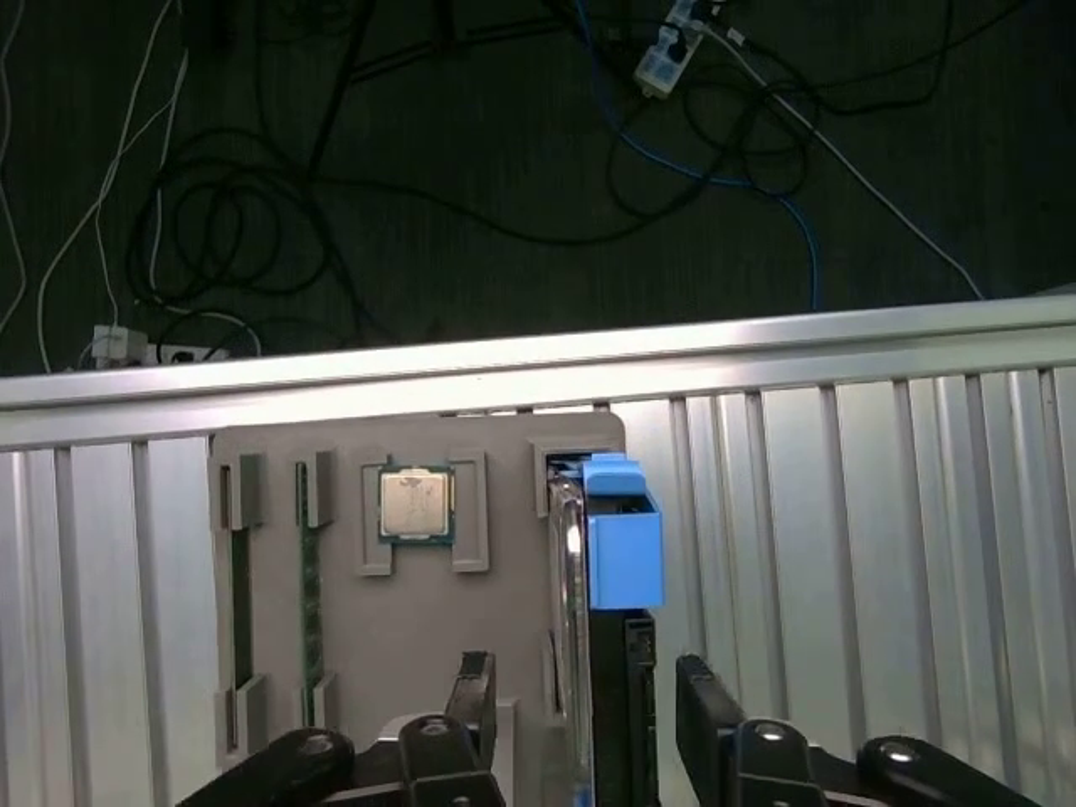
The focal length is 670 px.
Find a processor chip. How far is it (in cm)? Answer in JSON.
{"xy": [416, 495], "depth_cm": 31.9}
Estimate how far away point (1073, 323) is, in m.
0.351
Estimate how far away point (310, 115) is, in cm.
120.1
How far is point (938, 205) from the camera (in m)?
1.214
